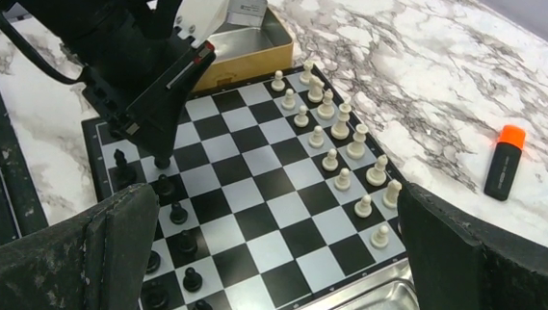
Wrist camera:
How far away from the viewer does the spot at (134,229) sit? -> Somewhere near 130 mm.
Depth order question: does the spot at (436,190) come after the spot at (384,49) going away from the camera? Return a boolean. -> False
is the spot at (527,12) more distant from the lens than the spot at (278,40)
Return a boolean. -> True
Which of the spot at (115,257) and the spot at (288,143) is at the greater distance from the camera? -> Looks like the spot at (288,143).
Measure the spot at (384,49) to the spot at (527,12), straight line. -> ~266 mm
